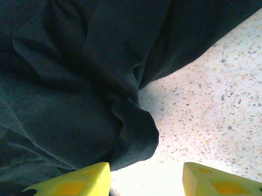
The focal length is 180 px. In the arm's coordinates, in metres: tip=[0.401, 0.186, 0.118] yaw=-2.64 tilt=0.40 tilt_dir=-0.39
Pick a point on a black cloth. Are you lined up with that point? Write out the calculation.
Black cloth: at (67, 86)
Going straight down, the gripper lands at: (169, 123)
Offset right in the picture ~ -0.091 m
Offset up in the picture ~ 0.043 m
Picture right, in the arm's axes = (cos(yaw), sin(yaw)) = (cos(-2.64), sin(-2.64)) = (-0.877, -0.481)
Picture up, in the arm's axes = (-sin(yaw), cos(yaw)) = (0.481, -0.877)
Move = offset right * picture right + offset up * picture up = -0.091 * (-0.877, -0.481) + 0.043 * (0.481, -0.877) = (0.100, 0.006) m
New position = tip + move = (0.401, 0.186) + (0.100, 0.006) = (0.501, 0.192) m
Length of the move = sqrt(0.100**2 + 0.006**2) = 0.100 m
Lined up (within 0.02 m)? 0.100 >= 0.02, so no
